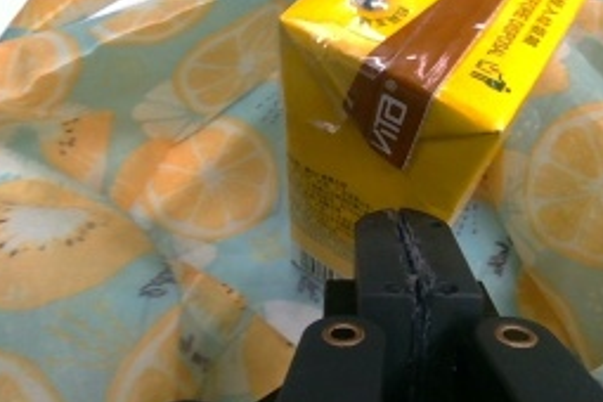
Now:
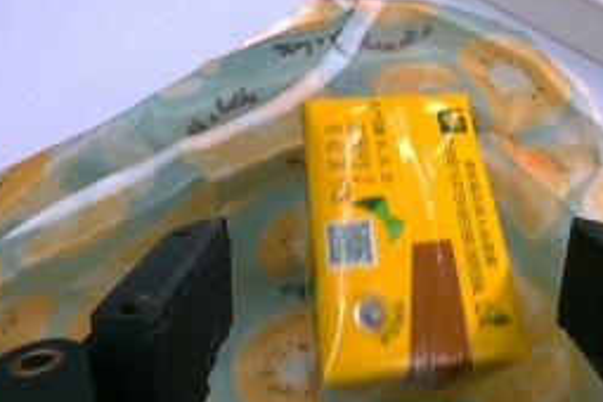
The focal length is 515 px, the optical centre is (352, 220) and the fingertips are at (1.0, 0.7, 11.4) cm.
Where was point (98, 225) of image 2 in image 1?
[183, 6]
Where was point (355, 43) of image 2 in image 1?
out of view
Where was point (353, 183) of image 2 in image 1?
out of view
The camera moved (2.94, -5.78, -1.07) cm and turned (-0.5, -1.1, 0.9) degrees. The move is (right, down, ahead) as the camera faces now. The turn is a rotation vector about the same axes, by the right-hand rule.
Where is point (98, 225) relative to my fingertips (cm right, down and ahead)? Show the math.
Match in image 1: (183, 6)
Lens distortion: small
Without the rotation = (183, 6) rotated by (0.5, 1.1, -0.9) degrees = (190, 5)
Disparity in y = 5 - 225 = -220 px
Pixels from centre = 5 - 220 = -215 px
Depth = (focal length × move down - pixels from centre × move ahead) / disparity = (515 × (-5.78) - (-215) × (-1.07)) / (-220) = (-2976.7 - 230.05) / (-220) = -3206.75 / (-220) = 14.6 cm
Right of the camera = (x - centre x) × depth / focal length = (98 - 352) × 14.6 / 515 = -7.2 cm
Down from the camera = (y - centre y) × depth / focal length = (225 - 220) × 14.6 / 515 = 0.1 cm
From the fingertips = (right, down, depth) - fingertips = (-7.2, 0.1, 14.6) - (1.0, 0.7, 11.4) = (-8.2, -0.6, 3.2) cm
Is that point where the fingertips would close? no
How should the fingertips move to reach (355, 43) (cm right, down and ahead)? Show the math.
Match in image 1: out of view, so can't triangulate
Depth by eye ≈ 17.6 cm
Right of the camera = (x - centre x) × depth / focal length = (355 - 352) × 17.6 / 515 = 0.1 cm
Down from the camera = (y - centre y) × depth / focal length = (43 - 220) × 17.6 / 515 = -6.0 cm
From the fingertips = (right, down, depth) - fingertips = (0.1, -6.0, 17.6) - (1.0, 0.7, 11.4) = (-0.9, -6.7, 6.2) cm
Is that point where the fingertips would close? no
